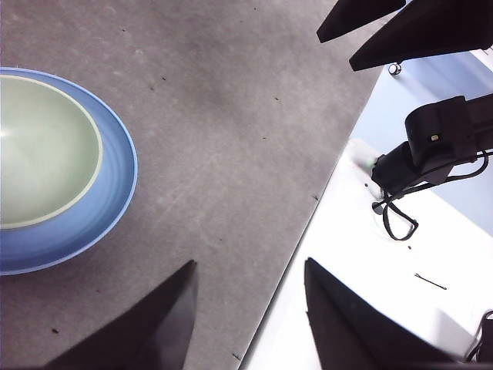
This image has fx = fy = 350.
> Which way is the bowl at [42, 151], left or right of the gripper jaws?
left
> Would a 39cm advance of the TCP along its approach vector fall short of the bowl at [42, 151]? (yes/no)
No
